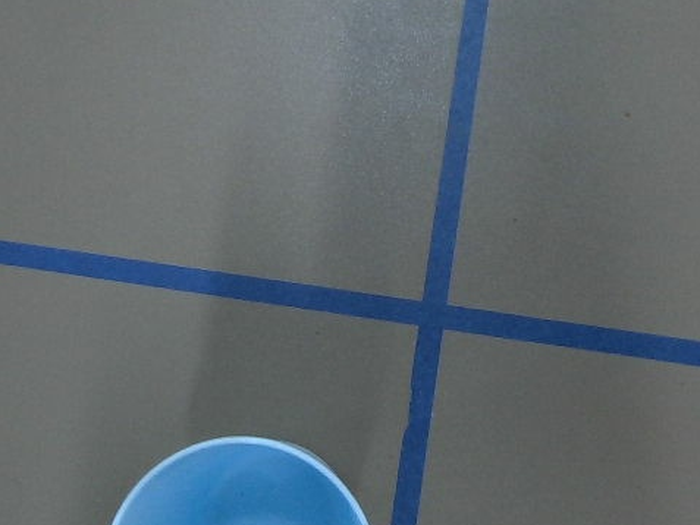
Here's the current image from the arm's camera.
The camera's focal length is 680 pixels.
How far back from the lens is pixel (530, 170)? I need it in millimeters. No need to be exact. ~281 mm.
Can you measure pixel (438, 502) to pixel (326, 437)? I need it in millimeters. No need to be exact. ~50 mm.
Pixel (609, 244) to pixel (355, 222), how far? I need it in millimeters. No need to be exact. ~102 mm.
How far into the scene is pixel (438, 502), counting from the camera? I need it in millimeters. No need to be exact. ~262 mm.
